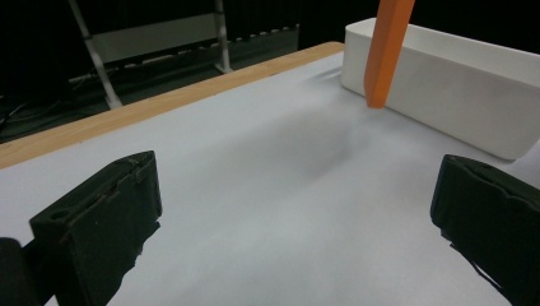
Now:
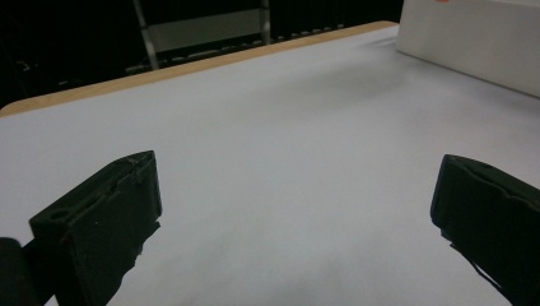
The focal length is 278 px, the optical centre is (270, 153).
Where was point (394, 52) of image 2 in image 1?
[340, 89]
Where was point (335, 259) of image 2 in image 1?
out of view
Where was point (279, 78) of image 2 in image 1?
[222, 130]
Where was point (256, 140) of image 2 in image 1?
[192, 224]
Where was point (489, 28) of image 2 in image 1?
[424, 77]
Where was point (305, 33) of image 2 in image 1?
[263, 36]
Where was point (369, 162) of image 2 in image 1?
[310, 246]
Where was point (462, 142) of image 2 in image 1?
[401, 208]
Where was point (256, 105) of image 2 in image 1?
[195, 171]
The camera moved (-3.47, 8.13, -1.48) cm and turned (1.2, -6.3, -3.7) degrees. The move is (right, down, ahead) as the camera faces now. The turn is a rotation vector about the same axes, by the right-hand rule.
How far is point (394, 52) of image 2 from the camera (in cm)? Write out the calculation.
Match in image 1: (340, 89)
Lens distortion: small
With the camera's turn undone = (340, 89) rotated by (-1.2, 6.3, 3.7) degrees = (377, 99)
Shift in y = 99 - 52 = 47 px
Pixels from centre = 99 - 153 = -54 px
Depth = (focal length * move down - pixels from centre * move ahead) / shift = (278 * 8.13 - (-54) * (-1.48)) / 47 = (2260.14 - 79.92) / 47 = 2180.22 / 47 = 46.4 cm
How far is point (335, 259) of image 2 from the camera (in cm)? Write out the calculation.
Match in image 1: out of view, so can't triangulate
Estimated depth ~ 17.9 cm
